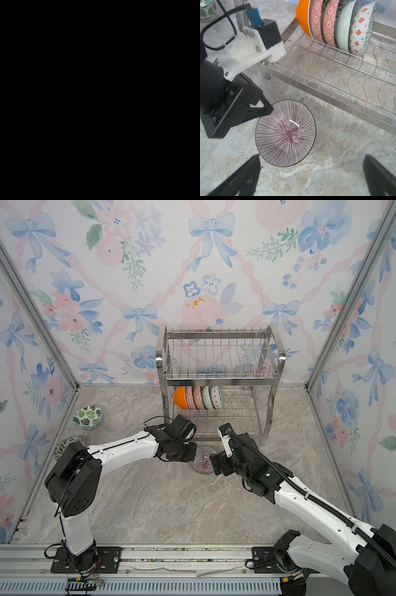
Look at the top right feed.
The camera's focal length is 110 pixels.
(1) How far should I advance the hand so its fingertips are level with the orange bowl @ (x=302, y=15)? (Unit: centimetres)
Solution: The orange bowl @ (x=302, y=15) is 27.9 cm ahead.
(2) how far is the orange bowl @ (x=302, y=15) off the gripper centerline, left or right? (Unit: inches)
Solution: It comes to 0.8 in to the left.
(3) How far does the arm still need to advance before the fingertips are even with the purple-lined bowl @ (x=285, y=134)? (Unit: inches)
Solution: 4.8 in.
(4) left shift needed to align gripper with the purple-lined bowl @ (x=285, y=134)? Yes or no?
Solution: yes
